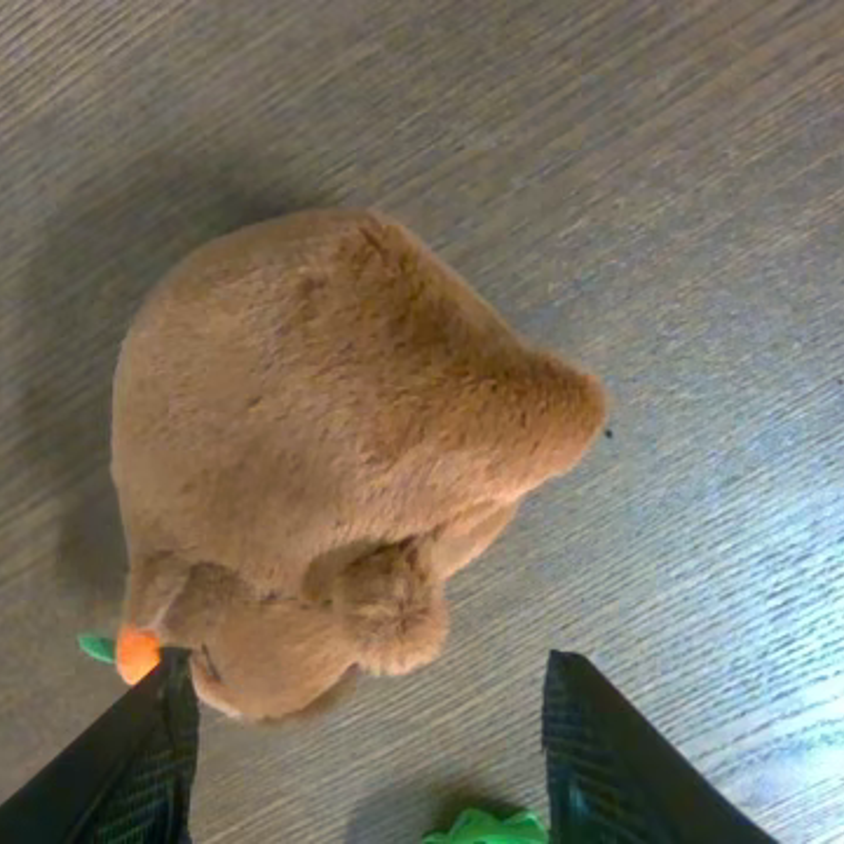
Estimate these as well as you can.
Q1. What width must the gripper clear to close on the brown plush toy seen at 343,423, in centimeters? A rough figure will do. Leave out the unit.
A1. 8

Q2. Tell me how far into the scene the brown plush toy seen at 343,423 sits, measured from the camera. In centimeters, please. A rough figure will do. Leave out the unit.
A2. 13

